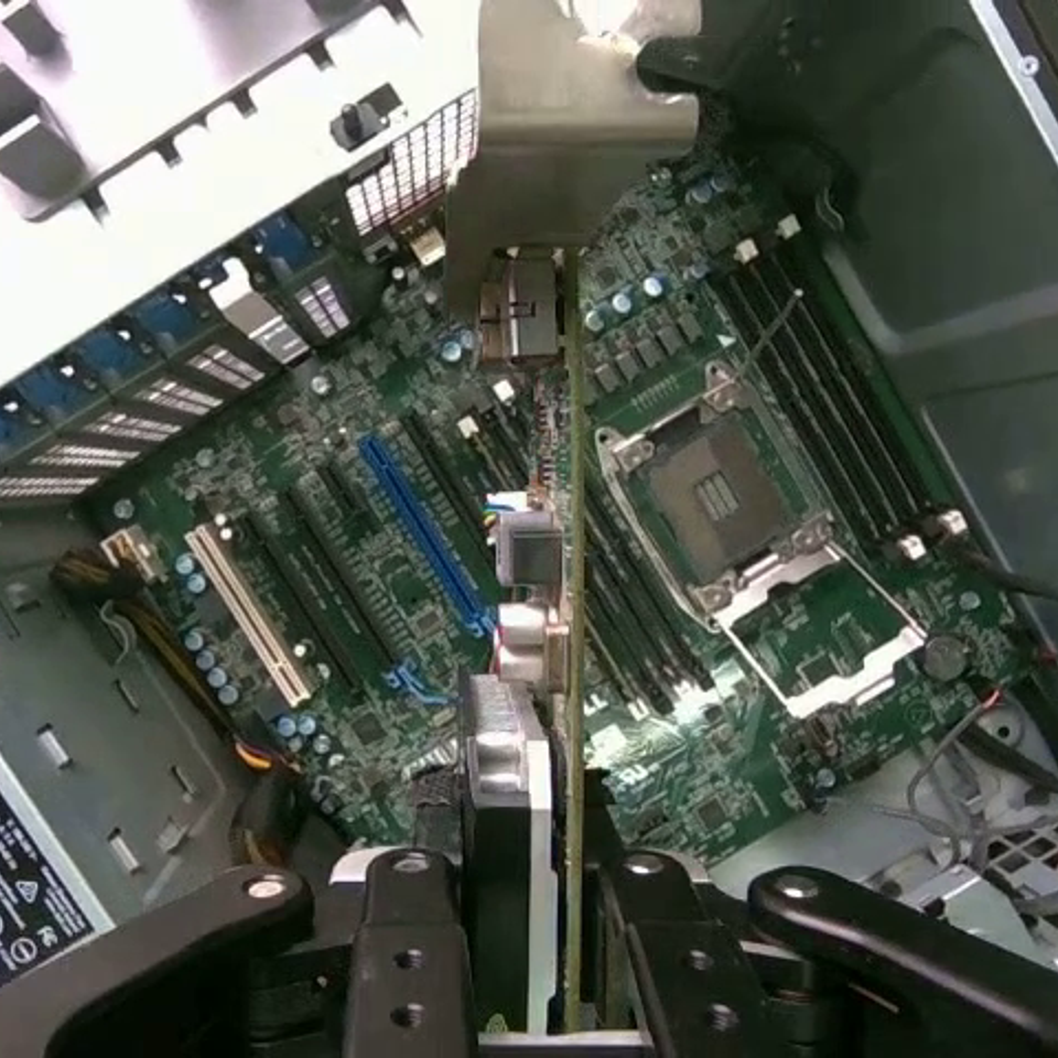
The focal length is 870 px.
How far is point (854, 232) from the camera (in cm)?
34.8
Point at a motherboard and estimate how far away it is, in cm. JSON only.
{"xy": [785, 627], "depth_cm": 38.2}
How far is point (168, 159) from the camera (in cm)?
38.4
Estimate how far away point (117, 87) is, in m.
0.378
